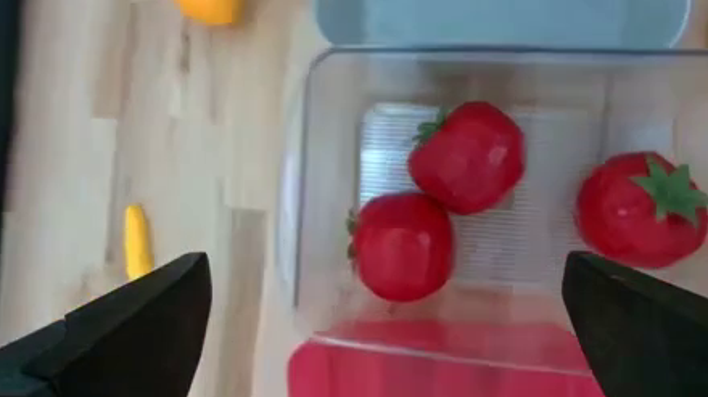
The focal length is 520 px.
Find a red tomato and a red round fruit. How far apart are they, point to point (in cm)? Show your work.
Red tomato: at (465, 164), depth ≈ 29.6 cm
Red round fruit: at (401, 249), depth ≈ 30.1 cm
Gap across the image ≈ 6.1 cm
Depth gap = 30.1 - 29.6 = 0.5 cm
Distance = sqrt(gap across the image^2 + depth gap^2) = sqrt(6.1^2 + 0.5^2) = 6.1 cm
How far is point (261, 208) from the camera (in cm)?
38.5
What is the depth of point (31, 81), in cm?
41.9
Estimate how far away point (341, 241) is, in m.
0.37
